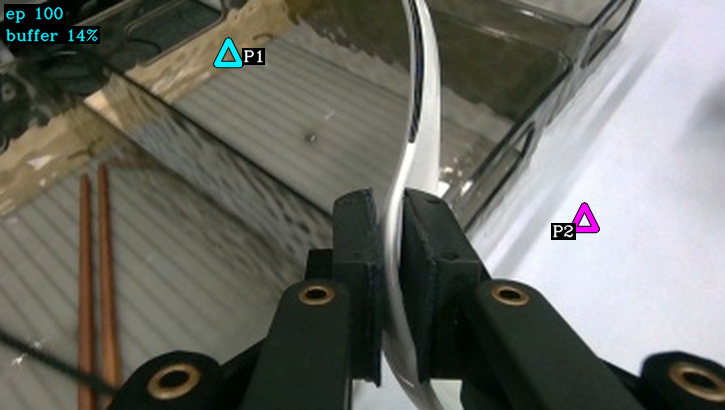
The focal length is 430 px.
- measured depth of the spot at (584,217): 0.258 metres.
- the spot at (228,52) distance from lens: 0.354 metres.
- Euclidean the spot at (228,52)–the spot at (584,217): 0.294 metres.
